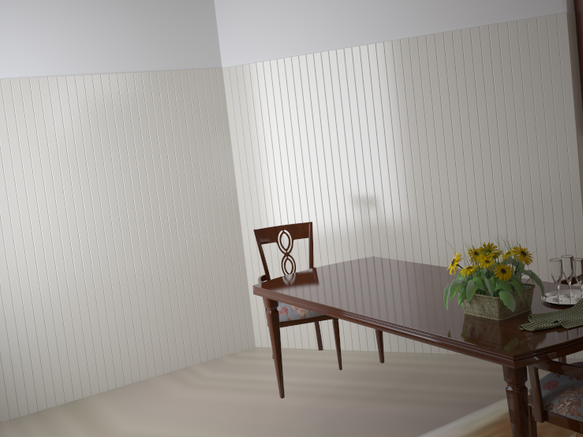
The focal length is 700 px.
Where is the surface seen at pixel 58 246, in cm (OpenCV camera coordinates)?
(-139, 17, 421)

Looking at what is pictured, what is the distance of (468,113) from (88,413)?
110 inches

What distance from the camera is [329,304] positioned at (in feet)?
9.25

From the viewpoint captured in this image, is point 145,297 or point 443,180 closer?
point 443,180

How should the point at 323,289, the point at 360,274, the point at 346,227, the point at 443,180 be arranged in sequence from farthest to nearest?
the point at 346,227 → the point at 443,180 → the point at 360,274 → the point at 323,289

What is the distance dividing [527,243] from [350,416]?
1.44 metres

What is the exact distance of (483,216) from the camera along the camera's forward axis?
13.5 feet

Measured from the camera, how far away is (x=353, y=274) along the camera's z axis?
3329mm

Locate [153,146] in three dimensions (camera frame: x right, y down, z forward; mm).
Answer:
(-887, -465, 4483)

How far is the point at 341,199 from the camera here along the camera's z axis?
4.48 meters

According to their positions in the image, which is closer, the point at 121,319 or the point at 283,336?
the point at 121,319

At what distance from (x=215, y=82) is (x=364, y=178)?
47.9 inches

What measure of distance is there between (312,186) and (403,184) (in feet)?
2.01

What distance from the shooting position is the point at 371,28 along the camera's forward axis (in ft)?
13.9

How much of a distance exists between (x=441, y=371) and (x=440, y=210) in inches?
37.3

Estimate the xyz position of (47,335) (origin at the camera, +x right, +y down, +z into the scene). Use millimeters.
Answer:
(-1443, 691, 4201)

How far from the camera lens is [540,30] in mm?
3799

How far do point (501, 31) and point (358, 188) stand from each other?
128cm

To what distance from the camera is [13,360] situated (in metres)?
4.11

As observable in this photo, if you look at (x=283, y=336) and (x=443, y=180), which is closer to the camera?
(x=443, y=180)

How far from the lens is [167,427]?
147 inches

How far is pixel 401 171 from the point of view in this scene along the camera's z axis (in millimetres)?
4281

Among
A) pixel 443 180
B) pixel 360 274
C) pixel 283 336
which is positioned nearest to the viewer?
pixel 360 274
